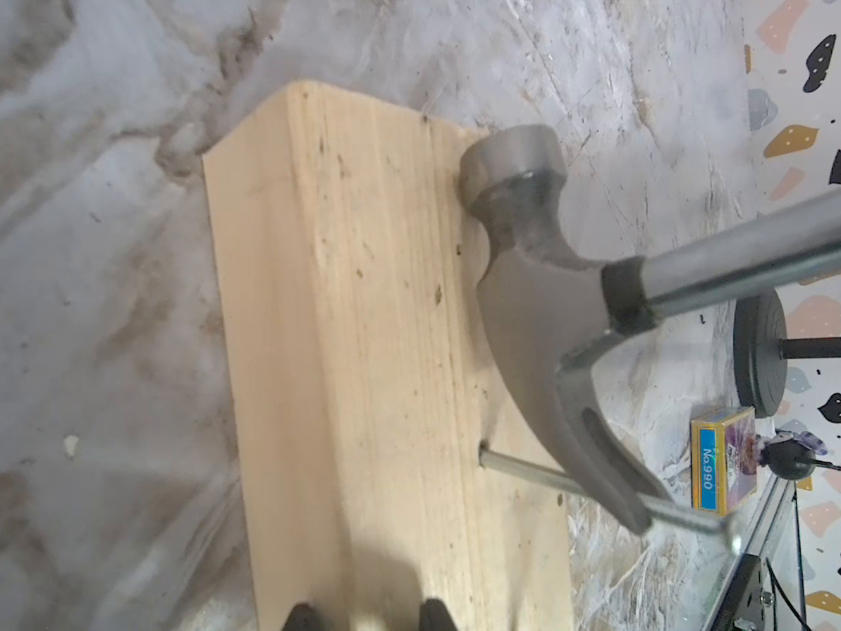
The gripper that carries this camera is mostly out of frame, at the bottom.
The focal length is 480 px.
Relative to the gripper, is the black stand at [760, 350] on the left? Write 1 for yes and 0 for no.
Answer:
0
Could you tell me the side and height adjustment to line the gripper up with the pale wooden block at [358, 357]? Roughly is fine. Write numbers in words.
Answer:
Left: zero centimetres and up: five centimetres.
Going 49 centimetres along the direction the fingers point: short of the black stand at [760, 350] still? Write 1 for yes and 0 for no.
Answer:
0
